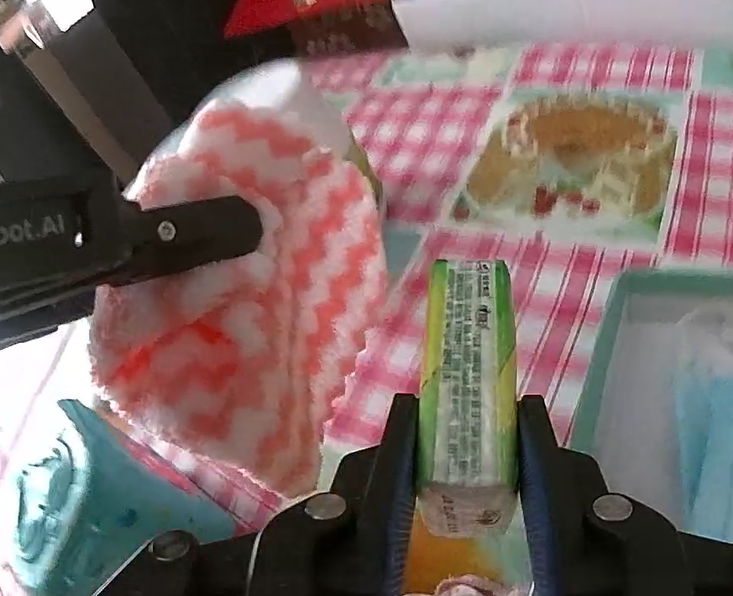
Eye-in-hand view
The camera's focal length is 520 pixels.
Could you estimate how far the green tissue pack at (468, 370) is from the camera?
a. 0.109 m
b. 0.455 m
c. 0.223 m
a
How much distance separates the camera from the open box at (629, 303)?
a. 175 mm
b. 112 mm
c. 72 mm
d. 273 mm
a
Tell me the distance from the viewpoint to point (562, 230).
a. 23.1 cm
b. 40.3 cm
a
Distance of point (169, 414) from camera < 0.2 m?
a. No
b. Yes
b
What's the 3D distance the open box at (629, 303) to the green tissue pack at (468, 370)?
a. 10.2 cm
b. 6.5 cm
a
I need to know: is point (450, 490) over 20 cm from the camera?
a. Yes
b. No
b
